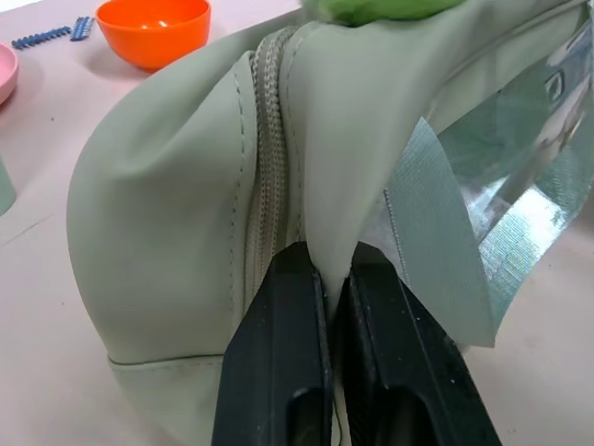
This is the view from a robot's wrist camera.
Estimate the distance that separates the surface at x=133, y=311 and the surface at x=570, y=290. Give it in cm. Format: JSON

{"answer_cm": 24.9}

Estimate the distance that separates the surface at x=567, y=114 and the surface at x=582, y=7. Give it in cm. Format: JSON

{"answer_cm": 4.8}

Estimate the distance that separates the surface at x=298, y=210 and the surface at x=556, y=289. Give it in cm. Format: JSON

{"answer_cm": 22.4}

How far back from the lens is the surface at x=158, y=272 in cm? Format: JSON

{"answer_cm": 11.0}

How far is the surface at x=298, y=210 from me, looking through this camera in cm? Format: JSON

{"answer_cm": 9.7}

Which object has the greater depth, the surface at x=133, y=311 or the surface at x=556, y=289? Format: JSON

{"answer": "surface at x=556, y=289"}

